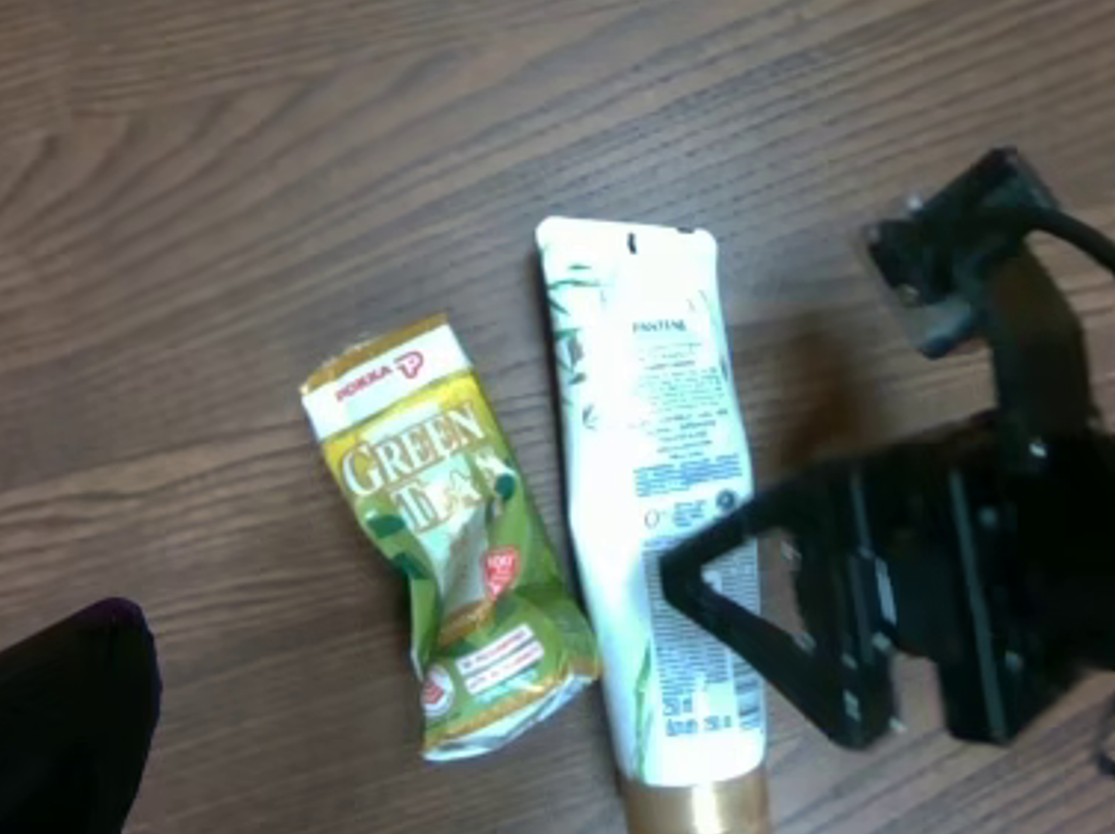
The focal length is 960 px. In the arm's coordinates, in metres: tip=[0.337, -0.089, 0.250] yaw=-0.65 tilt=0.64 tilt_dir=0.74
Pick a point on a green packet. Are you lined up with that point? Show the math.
Green packet: at (418, 456)
Spot straight below the gripper: (550, 533)
Offset right in the image ≈ -0.042 m
Offset up in the image ≈ 0.024 m
Image right, in the arm's axes = (cos(yaw), sin(yaw)) = (cos(-0.65), sin(-0.65)) = (0.796, -0.605)
Image up, in the arm's axes = (-sin(yaw), cos(yaw)) = (0.605, 0.796)
Move = offset right × image right + offset up × image up = -0.042 × (0.796, -0.605) + 0.024 × (0.605, 0.796) = (-0.019, 0.045) m
Goal = tip + move = (0.337, -0.089) + (-0.019, 0.045) = (0.318, -0.044) m
Length of the move = √((-0.019)² + 0.045²) = 0.049 m
Lined up (within 0.02 m)? 0.049 ≥ 0.02, so no
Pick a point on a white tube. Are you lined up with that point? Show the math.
White tube: at (643, 356)
Spot straight below the gripper: (550, 533)
Offset right in the image ≈ 0.029 m
Offset up in the image ≈ 0.059 m
Image right, in the arm's axes = (cos(yaw), sin(yaw)) = (cos(-0.65), sin(-0.65)) = (0.796, -0.605)
Image up, in the arm's axes = (-sin(yaw), cos(yaw)) = (0.605, 0.796)
Move = offset right × image right + offset up × image up = 0.029 × (0.796, -0.605) + 0.059 × (0.605, 0.796) = (0.059, 0.029) m
Goal = tip + move = (0.337, -0.089) + (0.059, 0.029) = (0.396, -0.060) m
Length of the move = √(0.059² + 0.029²) = 0.066 m
Lined up (within 0.02 m)? 0.066 ≥ 0.02, so no
